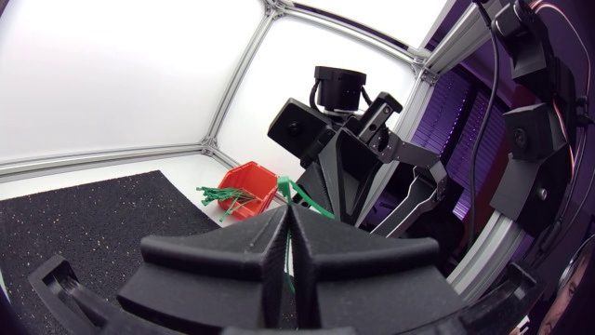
As far as I can tell, the surface at (202, 73) is 731mm from the camera.
Along the camera's viewing axis, the surface at (270, 60) is 864mm out.
A straight line from the surface at (192, 139) to the surface at (191, 148) would be 51mm long.
Weighing the surface at (192, 139) against the surface at (153, 195) for camera distance, the nearer is the surface at (153, 195).
In the comparison between the surface at (356, 128) and the surface at (189, 162), the closer to the camera is the surface at (356, 128).
The depth of the surface at (191, 148) is 855mm.
